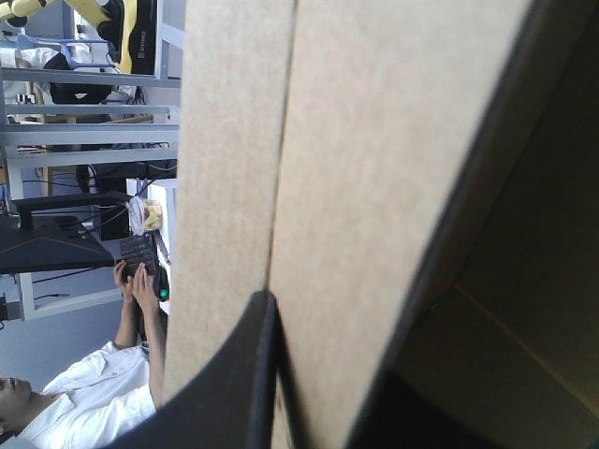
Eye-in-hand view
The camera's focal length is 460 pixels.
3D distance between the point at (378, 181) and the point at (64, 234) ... 190.8 centimetres.
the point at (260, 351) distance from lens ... 8.5 centimetres.
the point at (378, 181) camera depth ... 6.9 centimetres.
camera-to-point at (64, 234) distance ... 175.5 centimetres.
